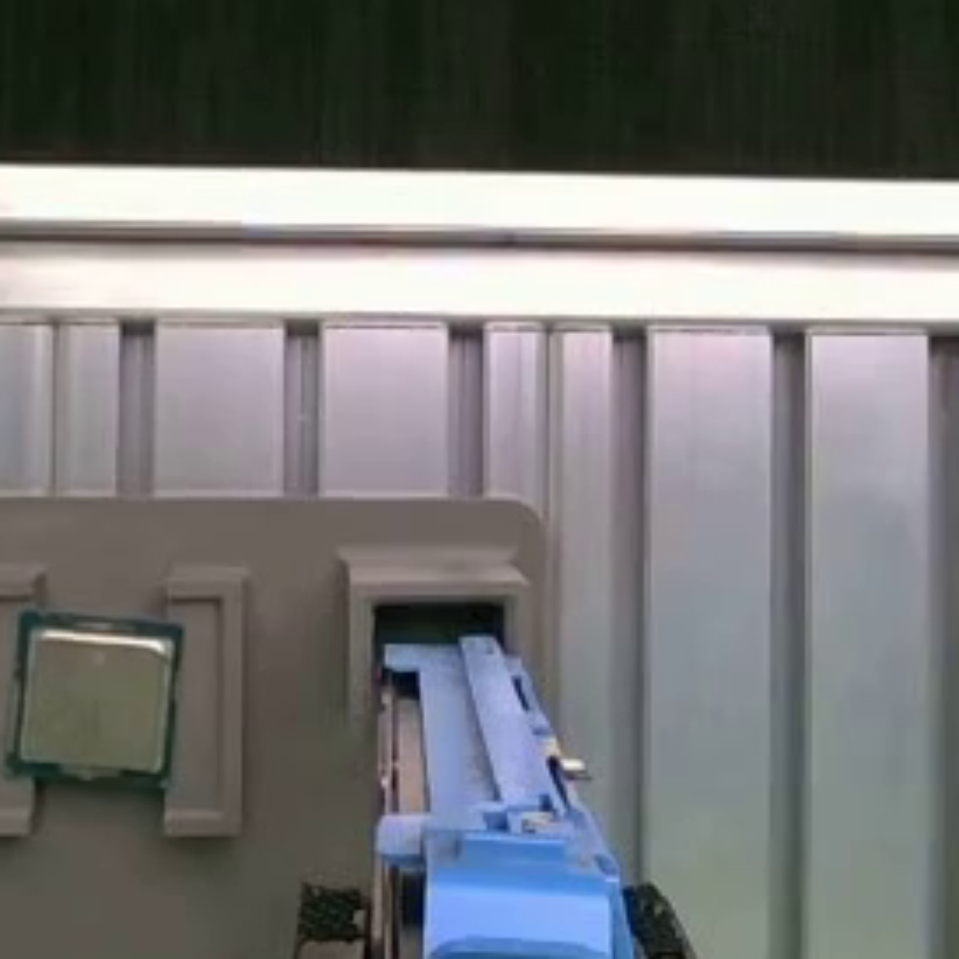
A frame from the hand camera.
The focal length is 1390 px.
Question: In a depth map where nearer surfaces are rendered brighter, which of the disk at (x=498, y=880) or the square CPU chip at (x=99, y=698) would appear brighter?
Answer: the disk

Question: A robot ignoring depth compares the image sizes of the disk at (x=498, y=880) and the square CPU chip at (x=99, y=698). Would it overestimate or underestimate the true size of the square CPU chip at (x=99, y=698) relative to the disk at (x=498, y=880)?
Answer: underestimate

Question: To slide the square CPU chip at (x=99, y=698) away from the centre of the photo, which side of it should I push, left or right?
Answer: right

Question: Viewing this image upside down (turned, not mirrored), which side of the square CPU chip at (x=99, y=698) is the disk at (x=498, y=880) on, right or left?
Answer: left

